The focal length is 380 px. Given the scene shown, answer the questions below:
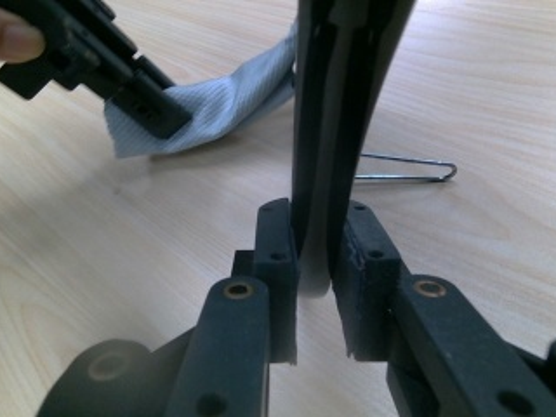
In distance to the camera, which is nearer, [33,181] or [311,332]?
[311,332]

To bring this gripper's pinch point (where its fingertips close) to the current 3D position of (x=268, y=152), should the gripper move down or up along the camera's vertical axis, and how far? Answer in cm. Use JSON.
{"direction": "up", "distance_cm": 4.2}

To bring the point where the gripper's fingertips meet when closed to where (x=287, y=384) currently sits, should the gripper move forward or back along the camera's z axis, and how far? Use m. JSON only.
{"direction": "forward", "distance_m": 0.044}

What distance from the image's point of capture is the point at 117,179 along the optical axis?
247mm

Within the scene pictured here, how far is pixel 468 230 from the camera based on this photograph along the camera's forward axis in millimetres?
182

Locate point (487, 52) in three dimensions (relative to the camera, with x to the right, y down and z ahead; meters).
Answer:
(0.140, -0.104, 0.251)

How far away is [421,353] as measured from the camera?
6.1 cm

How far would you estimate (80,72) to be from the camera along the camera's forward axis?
180 mm

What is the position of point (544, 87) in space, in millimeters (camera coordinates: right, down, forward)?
(159, -72, 224)

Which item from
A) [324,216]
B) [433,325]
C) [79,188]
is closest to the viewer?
[433,325]

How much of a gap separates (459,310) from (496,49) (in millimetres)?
252

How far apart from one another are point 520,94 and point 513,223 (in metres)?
0.09

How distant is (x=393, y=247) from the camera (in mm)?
79

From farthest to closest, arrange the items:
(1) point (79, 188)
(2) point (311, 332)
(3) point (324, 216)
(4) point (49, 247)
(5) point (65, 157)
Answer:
1. (5) point (65, 157)
2. (1) point (79, 188)
3. (4) point (49, 247)
4. (2) point (311, 332)
5. (3) point (324, 216)

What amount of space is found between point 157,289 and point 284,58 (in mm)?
148

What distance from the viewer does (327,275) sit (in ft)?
0.32

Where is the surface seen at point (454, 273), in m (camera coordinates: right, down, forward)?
(0.080, 0.030, 0.171)

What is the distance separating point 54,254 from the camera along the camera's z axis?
0.22 metres

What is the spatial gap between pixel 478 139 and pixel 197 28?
0.26 meters

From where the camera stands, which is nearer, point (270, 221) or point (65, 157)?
point (270, 221)

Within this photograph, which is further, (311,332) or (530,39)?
(530,39)

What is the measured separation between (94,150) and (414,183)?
21.6cm

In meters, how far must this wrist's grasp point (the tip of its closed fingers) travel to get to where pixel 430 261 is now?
0.09

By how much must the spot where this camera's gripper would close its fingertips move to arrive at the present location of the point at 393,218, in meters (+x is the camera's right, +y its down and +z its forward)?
(0.050, -0.002, 0.081)

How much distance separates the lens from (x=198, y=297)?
187 mm

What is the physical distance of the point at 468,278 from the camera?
168 mm

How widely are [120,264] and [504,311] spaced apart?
188 millimetres
